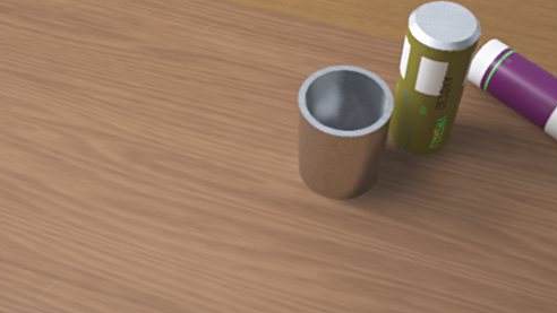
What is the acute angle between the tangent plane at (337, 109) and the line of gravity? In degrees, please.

1

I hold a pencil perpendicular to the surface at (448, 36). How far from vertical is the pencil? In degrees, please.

2

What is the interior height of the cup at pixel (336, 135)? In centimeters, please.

8

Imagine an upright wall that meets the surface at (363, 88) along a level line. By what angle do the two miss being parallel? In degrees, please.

0

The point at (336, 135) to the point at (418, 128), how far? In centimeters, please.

10

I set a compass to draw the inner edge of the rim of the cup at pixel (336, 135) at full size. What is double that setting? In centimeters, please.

6

